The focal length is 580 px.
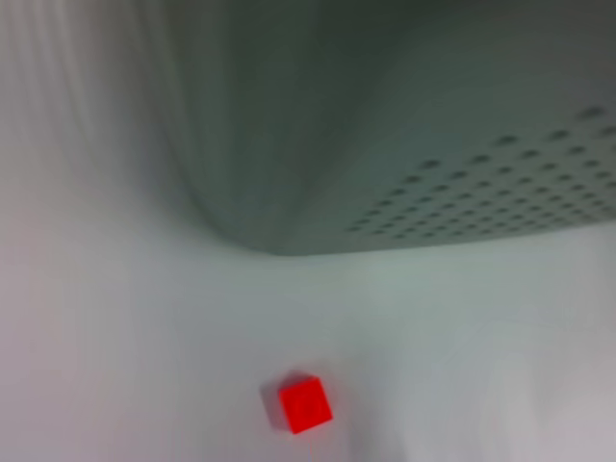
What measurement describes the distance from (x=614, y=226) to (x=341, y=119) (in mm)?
195

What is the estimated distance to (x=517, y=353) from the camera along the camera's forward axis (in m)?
0.230

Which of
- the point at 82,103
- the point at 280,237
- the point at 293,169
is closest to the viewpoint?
the point at 293,169

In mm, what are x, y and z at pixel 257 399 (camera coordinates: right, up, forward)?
(-16, -59, 211)

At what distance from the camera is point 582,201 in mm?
175

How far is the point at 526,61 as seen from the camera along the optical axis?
0.080 metres

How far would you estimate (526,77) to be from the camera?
8.5 cm

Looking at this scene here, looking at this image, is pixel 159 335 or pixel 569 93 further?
pixel 159 335

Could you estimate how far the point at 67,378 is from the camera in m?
0.202

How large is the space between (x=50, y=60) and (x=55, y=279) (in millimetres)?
83

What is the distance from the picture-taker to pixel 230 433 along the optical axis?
0.681 feet

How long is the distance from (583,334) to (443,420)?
0.068 meters

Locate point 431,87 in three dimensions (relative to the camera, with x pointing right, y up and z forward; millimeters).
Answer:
(19, 22, 86)

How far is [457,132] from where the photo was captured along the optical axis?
0.103m

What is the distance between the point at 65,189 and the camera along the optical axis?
0.704 feet

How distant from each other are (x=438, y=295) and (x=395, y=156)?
0.422ft

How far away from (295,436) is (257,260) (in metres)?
0.065

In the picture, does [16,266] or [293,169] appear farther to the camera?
[16,266]

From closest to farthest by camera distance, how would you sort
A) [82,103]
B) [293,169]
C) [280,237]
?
1. [293,169]
2. [280,237]
3. [82,103]

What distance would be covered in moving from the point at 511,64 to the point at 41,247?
0.179 meters

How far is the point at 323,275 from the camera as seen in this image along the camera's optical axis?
22.4 cm

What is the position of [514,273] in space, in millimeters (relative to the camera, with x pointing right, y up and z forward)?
(85, -16, 237)

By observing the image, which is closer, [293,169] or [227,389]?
[293,169]
